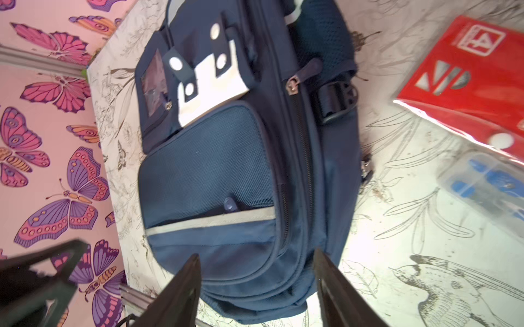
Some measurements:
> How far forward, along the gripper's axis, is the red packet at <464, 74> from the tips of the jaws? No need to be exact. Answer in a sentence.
Along where the gripper points, the separation between its tips and the red packet at <464, 74> is 112 mm.
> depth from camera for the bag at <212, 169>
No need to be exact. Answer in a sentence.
Along the camera's viewing axis, the bag at <212, 169> is 203 mm out.
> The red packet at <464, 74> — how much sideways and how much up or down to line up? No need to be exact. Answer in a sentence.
For the TCP to aim directly at the red packet at <464, 74>, the required in-plane correction is 184 mm right and 77 mm up.
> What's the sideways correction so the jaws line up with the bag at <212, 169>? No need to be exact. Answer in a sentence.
Seen from the wrist camera, the bag at <212, 169> is offset from the fingertips by 47 mm left.
